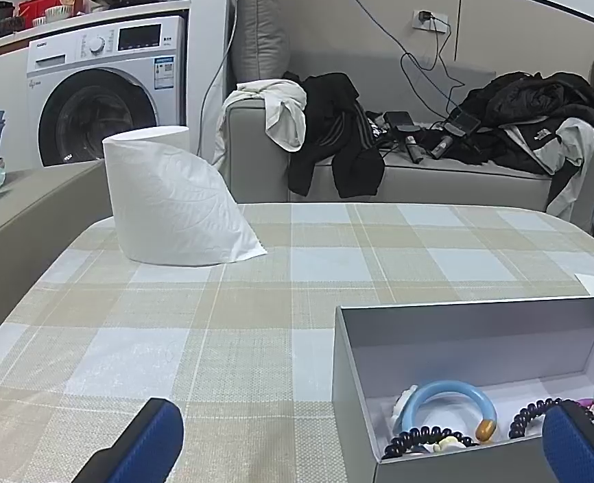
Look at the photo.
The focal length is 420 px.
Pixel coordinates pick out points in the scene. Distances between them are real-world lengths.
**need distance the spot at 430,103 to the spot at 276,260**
Around 150.7 cm

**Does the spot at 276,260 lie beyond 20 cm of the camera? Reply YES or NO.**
YES

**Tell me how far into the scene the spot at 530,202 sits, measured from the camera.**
Around 128.5 cm

